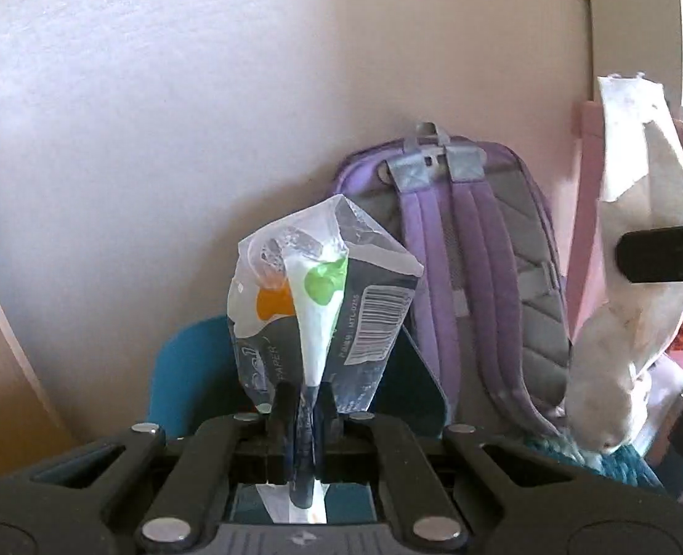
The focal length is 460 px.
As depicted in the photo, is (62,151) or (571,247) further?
(571,247)

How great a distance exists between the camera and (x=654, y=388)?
726 mm

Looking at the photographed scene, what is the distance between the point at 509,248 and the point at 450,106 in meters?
0.220

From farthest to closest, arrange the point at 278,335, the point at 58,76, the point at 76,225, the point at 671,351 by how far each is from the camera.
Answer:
1. the point at 671,351
2. the point at 76,225
3. the point at 58,76
4. the point at 278,335

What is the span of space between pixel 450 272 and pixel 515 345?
0.123 m

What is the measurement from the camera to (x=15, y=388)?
51.2 cm

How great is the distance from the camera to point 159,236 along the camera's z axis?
0.587 metres

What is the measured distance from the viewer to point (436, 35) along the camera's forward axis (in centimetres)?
55.3

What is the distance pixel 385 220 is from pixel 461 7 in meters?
0.324

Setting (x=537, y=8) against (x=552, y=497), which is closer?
(x=552, y=497)

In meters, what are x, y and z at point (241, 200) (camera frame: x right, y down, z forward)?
(-0.132, -0.103, 0.596)

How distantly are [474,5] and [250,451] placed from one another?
647 mm

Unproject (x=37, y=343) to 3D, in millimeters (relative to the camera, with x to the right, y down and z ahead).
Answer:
(-473, 104, 602)

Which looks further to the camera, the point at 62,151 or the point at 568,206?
the point at 568,206

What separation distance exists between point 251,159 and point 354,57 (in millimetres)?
190

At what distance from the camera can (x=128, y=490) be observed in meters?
0.066

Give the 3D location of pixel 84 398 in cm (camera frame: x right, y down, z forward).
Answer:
(-42.9, 20.6, 66.9)

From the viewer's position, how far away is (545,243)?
0.578 metres

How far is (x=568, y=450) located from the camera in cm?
55.5

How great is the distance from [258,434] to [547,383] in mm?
577

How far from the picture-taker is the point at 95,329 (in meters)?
0.621

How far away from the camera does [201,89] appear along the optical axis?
20.31 inches

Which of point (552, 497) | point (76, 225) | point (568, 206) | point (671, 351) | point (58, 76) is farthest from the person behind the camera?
point (671, 351)
